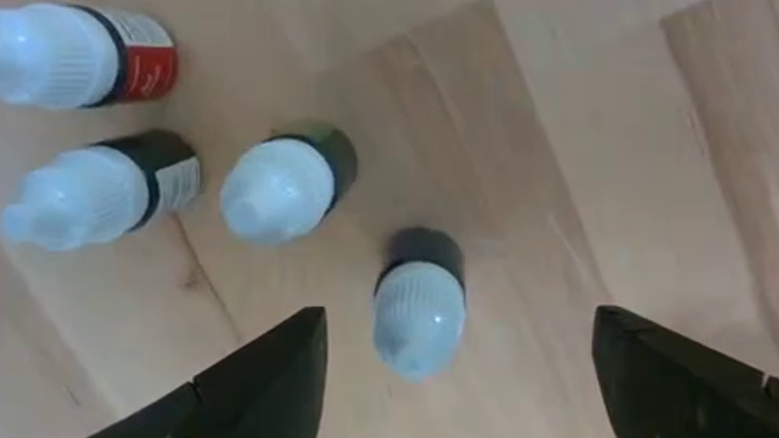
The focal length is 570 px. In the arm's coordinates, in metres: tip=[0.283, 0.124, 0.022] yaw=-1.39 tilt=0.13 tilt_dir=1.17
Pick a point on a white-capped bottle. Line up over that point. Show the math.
White-capped bottle: pixel (55, 56)
Going straight down, the gripper lands at: (476, 283)
Error right in the image ≈ -0.069 m
Error up in the image ≈ 0.051 m
Image right, in the arm's axes = (cos(yaw), sin(yaw)) = (cos(-1.39), sin(-1.39)) = (0.180, -0.984)
Image up, in the arm's axes = (-sin(yaw), cos(yaw)) = (0.984, 0.180)
Move = error right × image right + error up × image up = -0.069 × (0.180, -0.984) + 0.051 × (0.984, 0.180) = (0.038, 0.077) m
Target = tip + move = (0.283, 0.124) + (0.038, 0.077) = (0.321, 0.201) m
Length of the move = √(0.038² + 0.077²) = 0.086 m
Already lined up (within 0.02 m)? 0.086 ≥ 0.02, so no
